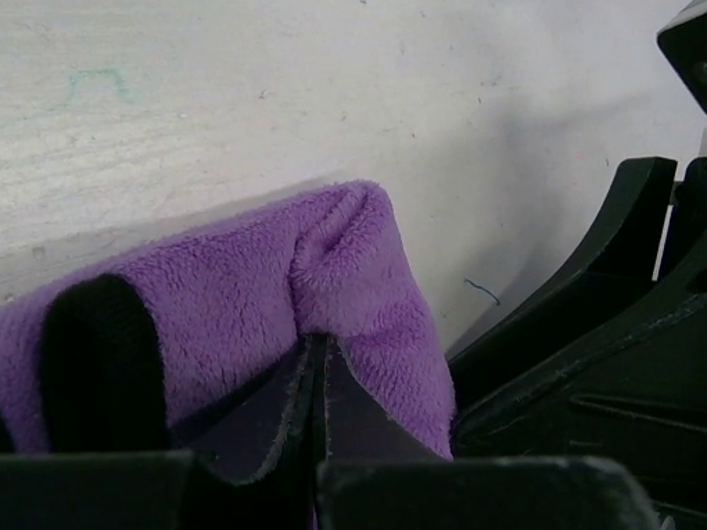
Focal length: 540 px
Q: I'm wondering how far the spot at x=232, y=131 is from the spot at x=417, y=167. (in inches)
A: 2.9 in
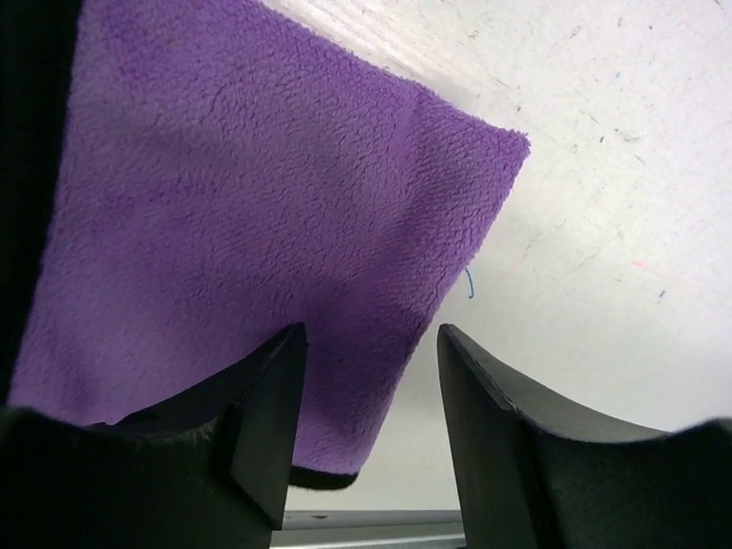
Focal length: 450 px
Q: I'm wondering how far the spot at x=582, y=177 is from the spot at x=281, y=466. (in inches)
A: 6.3 in
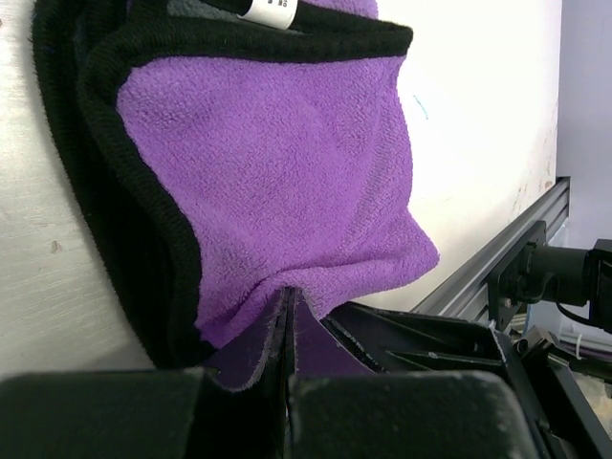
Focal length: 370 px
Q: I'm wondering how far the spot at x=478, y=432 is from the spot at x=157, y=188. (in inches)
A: 3.6 in
